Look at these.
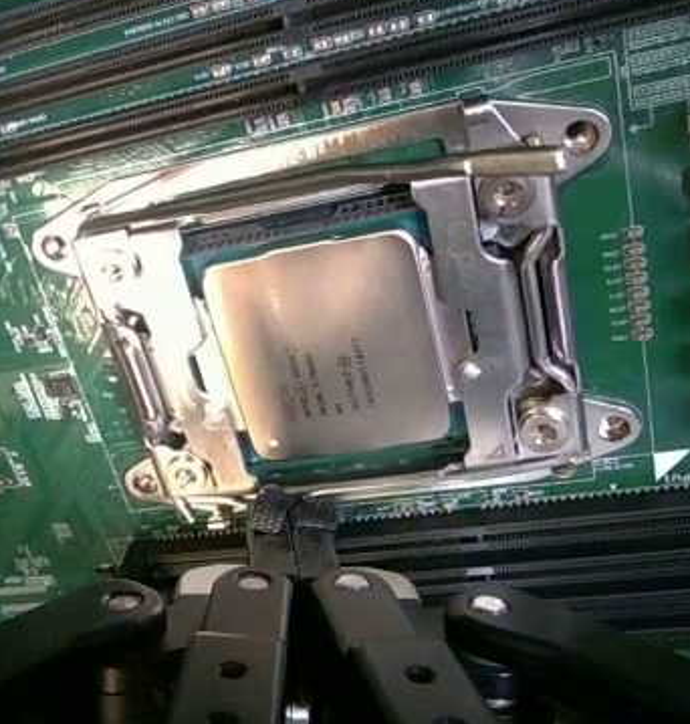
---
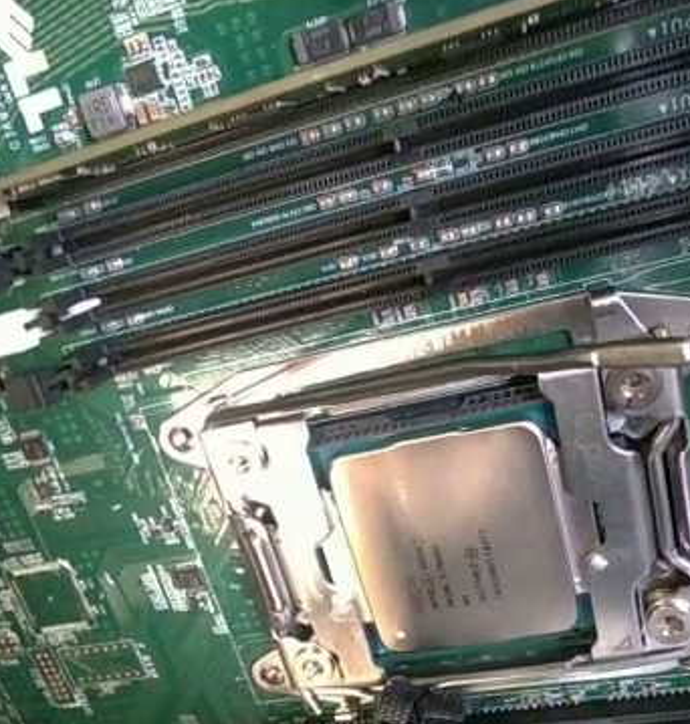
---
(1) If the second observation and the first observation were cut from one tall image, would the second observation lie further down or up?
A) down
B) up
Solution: B
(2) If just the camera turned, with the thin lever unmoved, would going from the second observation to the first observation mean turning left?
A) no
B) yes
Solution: A
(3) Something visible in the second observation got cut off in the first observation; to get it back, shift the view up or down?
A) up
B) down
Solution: A
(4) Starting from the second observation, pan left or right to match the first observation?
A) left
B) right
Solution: B
